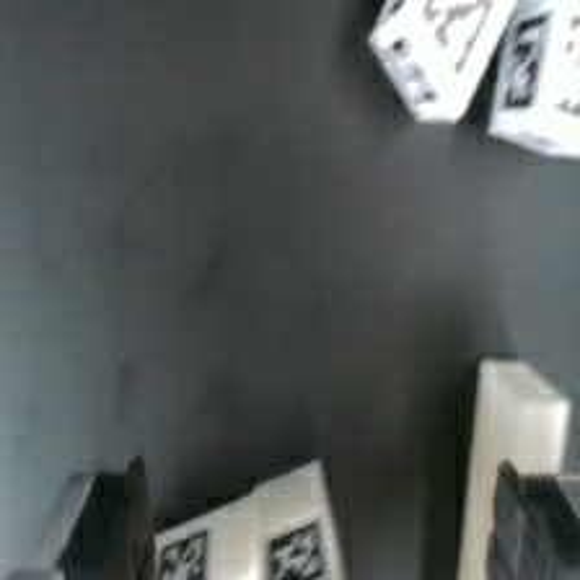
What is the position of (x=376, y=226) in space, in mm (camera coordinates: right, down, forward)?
(36, -15, 180)

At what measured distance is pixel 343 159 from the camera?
174 millimetres

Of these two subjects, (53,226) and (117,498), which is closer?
(117,498)

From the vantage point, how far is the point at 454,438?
0.648ft

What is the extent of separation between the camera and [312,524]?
16.4 cm

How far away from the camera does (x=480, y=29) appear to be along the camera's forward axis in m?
0.143

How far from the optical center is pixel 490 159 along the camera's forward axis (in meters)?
0.182

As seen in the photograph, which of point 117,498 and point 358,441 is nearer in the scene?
point 117,498

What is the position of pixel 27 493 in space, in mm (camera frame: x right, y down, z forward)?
(-114, 50, 175)

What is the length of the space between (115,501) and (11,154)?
0.124m

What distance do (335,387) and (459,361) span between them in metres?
0.060

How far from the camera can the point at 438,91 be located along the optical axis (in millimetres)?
145

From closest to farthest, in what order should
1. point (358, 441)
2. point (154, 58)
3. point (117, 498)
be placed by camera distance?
point (117, 498) < point (154, 58) < point (358, 441)

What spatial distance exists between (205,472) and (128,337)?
4.8 cm

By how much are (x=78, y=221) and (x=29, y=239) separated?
1.9 centimetres

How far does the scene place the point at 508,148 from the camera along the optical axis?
18.3cm

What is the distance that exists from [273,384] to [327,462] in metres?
0.034

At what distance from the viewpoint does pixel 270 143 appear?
170mm

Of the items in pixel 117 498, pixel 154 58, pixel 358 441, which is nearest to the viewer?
pixel 117 498

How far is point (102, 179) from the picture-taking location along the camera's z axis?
163 mm

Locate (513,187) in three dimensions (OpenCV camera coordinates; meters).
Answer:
(0.099, -0.025, 0.185)

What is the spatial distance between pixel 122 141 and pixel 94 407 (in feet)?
0.212

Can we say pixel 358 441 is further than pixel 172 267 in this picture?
Yes
